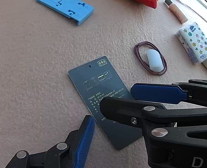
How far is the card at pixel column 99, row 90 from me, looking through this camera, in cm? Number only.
14.1
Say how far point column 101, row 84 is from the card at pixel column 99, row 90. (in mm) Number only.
7
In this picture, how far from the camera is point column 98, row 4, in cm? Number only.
18.5
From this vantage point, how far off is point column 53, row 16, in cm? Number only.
15.0
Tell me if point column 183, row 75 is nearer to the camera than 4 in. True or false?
false
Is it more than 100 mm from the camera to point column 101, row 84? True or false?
true
